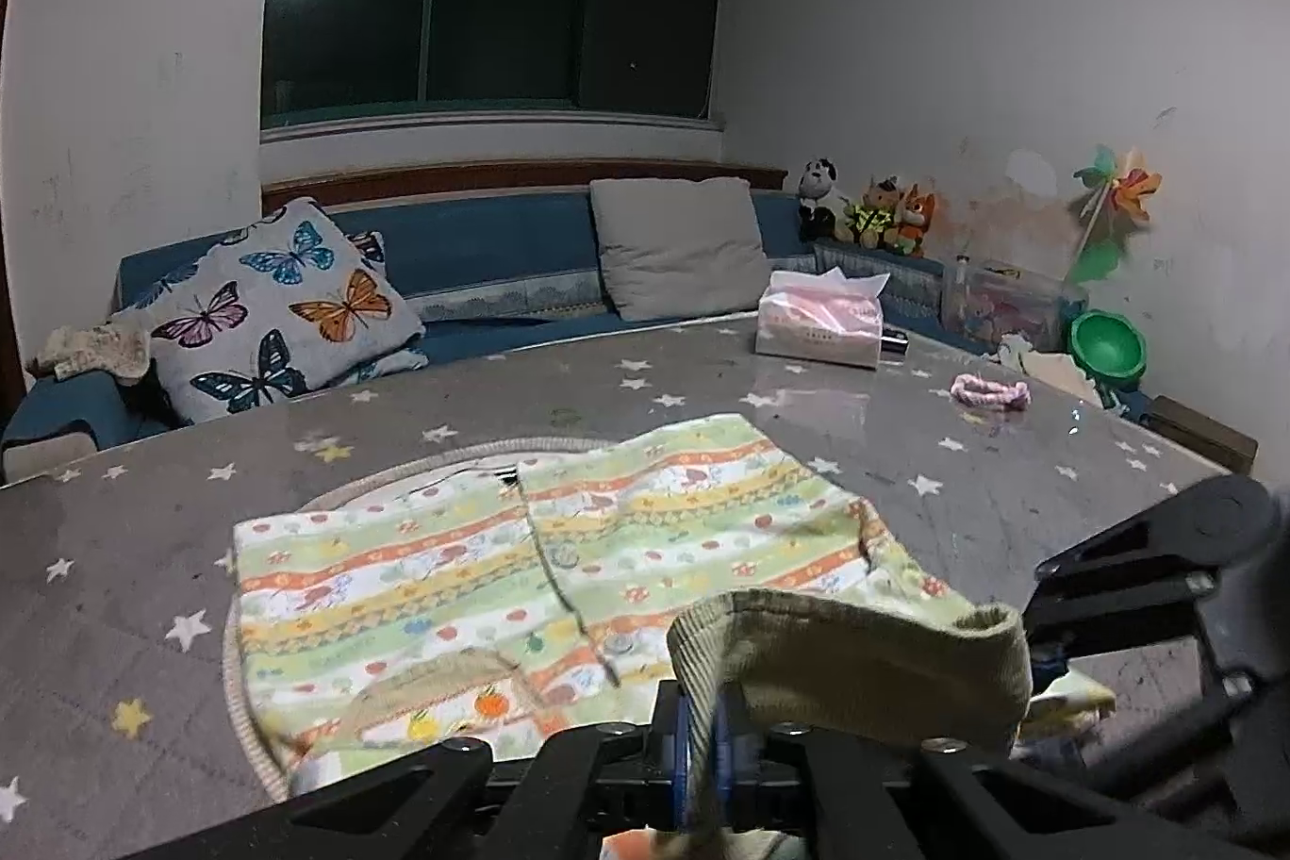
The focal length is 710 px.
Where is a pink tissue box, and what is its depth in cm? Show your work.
Position in the image: (819, 323)
Edge pixels: (759, 305), (882, 323)
Size in pixels = sqrt((882 - 759)^2 + (323 - 305)^2) = 124 px
True size ≈ 12.1 cm
Distance from the camera = focal length * true size / size in pixels = 710 * 12.1 / 124 = 69.3 cm
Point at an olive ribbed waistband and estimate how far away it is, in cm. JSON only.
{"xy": [847, 655], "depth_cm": 15.0}
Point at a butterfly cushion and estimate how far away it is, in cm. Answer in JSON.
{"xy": [289, 316], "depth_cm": 128.2}
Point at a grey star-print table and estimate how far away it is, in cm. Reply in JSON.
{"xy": [109, 618], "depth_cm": 26.6}
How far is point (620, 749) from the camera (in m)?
0.11
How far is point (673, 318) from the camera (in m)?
2.09
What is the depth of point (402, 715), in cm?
24.8
